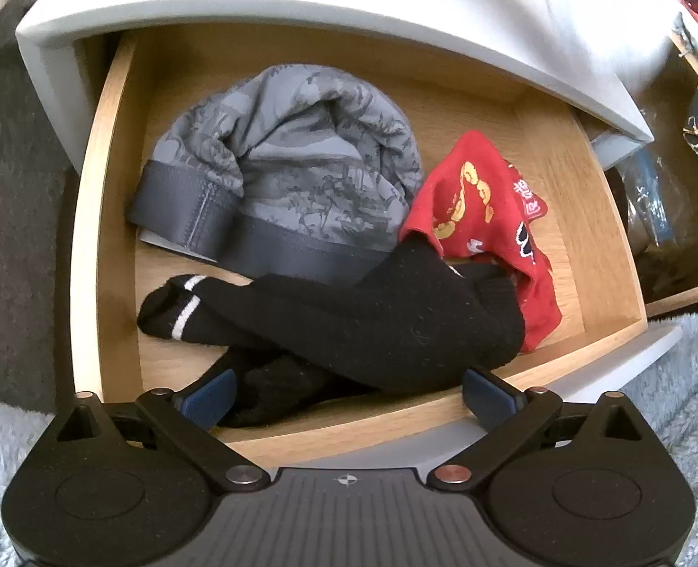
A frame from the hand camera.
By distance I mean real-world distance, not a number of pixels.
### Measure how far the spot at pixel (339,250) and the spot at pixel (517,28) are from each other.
The 3D distance between the spot at pixel (339,250) and the spot at pixel (517,28) comes to 17 centimetres.

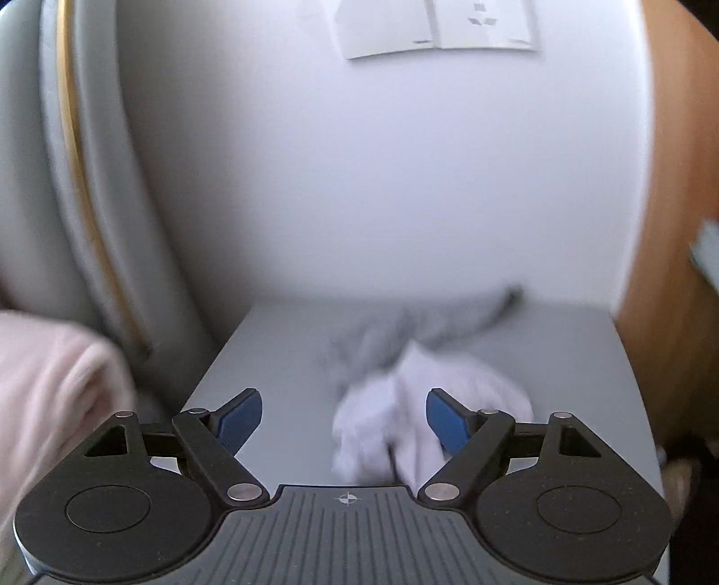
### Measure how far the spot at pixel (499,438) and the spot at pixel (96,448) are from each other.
The 3D distance between the spot at pixel (499,438) and the spot at pixel (96,448) comes to 10 centimetres.

